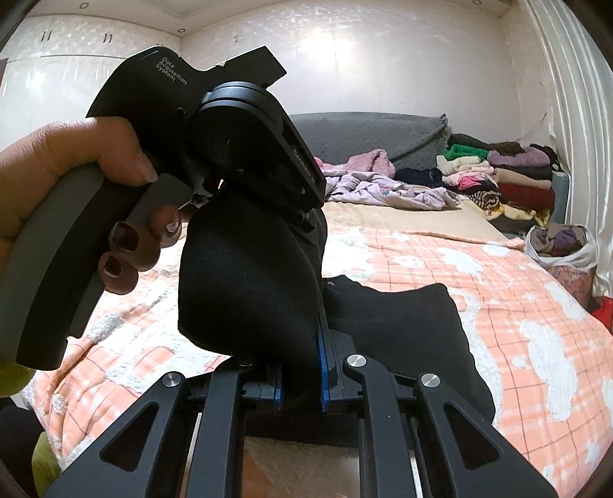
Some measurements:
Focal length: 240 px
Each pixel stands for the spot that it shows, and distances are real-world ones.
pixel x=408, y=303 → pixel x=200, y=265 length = 0.26 m
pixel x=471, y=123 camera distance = 1.63 m
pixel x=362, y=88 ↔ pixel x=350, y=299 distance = 2.29 m
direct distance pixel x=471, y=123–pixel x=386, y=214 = 1.80 m
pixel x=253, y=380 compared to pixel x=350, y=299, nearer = pixel x=253, y=380
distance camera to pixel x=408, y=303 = 0.28 m
